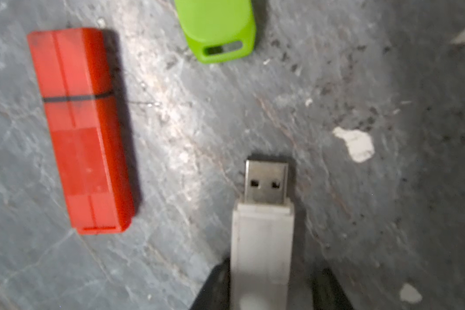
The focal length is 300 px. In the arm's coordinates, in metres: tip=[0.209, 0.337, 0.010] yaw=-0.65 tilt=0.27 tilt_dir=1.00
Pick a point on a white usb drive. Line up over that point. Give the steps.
White usb drive: at (262, 258)
Where the gripper would land: (276, 280)
Error right in the image ≈ -0.004 m
Error up in the image ≈ 0.012 m
Image right, in the arm's axes = (cos(yaw), sin(yaw)) = (cos(-0.65), sin(-0.65)) = (0.796, -0.605)
Image up, in the arm's axes = (-sin(yaw), cos(yaw)) = (0.605, 0.796)
Move = error right × image right + error up × image up = -0.004 × (0.796, -0.605) + 0.012 × (0.605, 0.796) = (0.004, 0.012) m
New position = tip + move = (0.209, 0.337) + (0.004, 0.012) = (0.213, 0.349) m
Distance to move = √(0.004² + 0.012²) = 0.013 m
Lined up already (within 0.02 m)? 0.013 < 0.02, so yes
